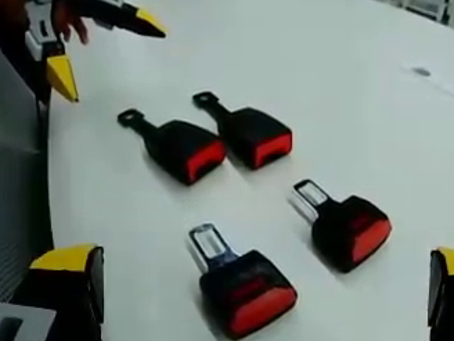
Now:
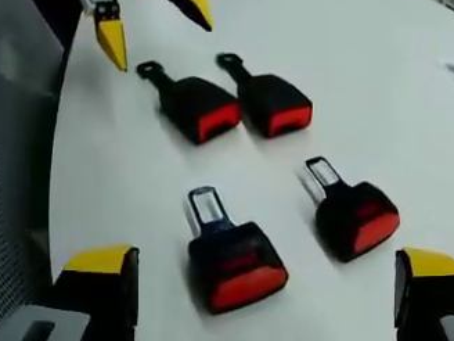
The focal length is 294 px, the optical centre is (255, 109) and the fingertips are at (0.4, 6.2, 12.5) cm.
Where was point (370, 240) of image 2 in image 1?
[366, 249]
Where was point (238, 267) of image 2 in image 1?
[249, 293]
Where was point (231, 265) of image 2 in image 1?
[242, 292]
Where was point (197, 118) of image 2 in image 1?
[184, 160]
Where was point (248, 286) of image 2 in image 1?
[262, 309]
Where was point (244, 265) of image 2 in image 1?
[254, 290]
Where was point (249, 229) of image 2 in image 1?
[253, 257]
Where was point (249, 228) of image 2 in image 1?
[252, 255]
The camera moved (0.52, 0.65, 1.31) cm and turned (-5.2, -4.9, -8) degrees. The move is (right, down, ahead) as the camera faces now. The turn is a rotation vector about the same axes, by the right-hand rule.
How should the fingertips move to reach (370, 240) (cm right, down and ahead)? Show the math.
In image 1: (366, 249)
Lens distortion: too large to triangulate
Depth by eye: about 17.4 cm
Right of the camera: about 7.7 cm
Down from the camera: about 8.9 cm
From the fingertips = (right, down, depth) - fingertips = (7.7, 8.9, 17.4) - (0.4, 6.2, 12.5) = (7.3, 2.7, 4.9) cm
Between the fingers? no
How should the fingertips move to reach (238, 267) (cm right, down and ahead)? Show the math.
In image 1: (249, 293)
Lens distortion: too large to triangulate
Depth by eye: about 14.8 cm
Right of the camera: about -1.0 cm
Down from the camera: about 8.9 cm
From the fingertips = (right, down, depth) - fingertips = (-1.0, 8.9, 14.8) - (0.4, 6.2, 12.5) = (-1.4, 2.7, 2.3) cm
Between the fingers? no
